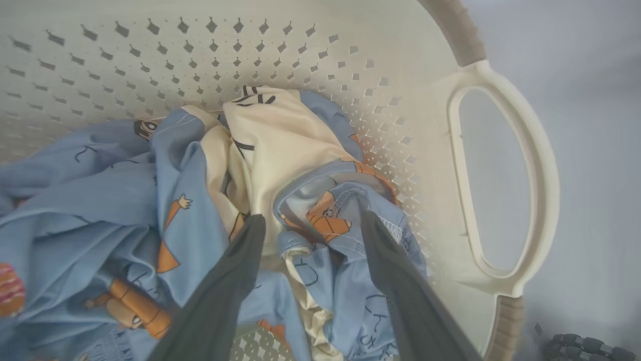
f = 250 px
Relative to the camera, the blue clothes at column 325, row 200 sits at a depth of 14.2 centimetres.
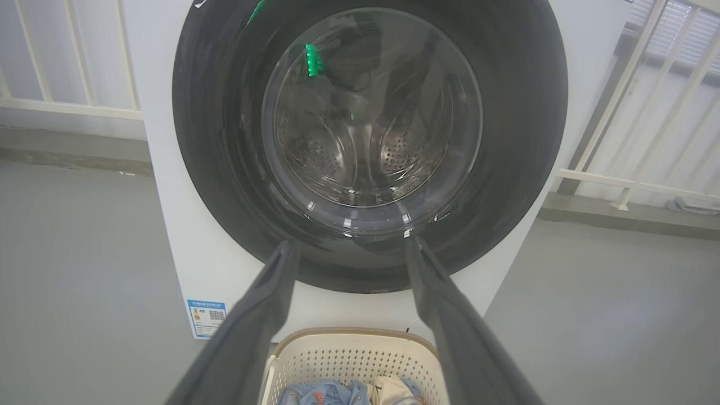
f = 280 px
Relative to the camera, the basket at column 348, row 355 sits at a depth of 50.9 centimetres.
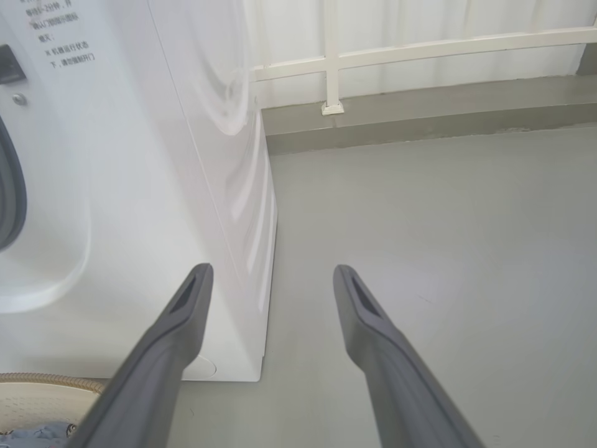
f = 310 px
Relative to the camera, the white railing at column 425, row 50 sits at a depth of 101.5 centimetres.
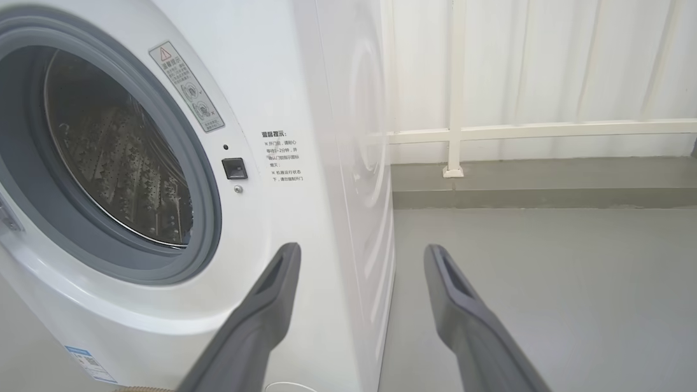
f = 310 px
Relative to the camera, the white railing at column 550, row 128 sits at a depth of 106.6 centimetres.
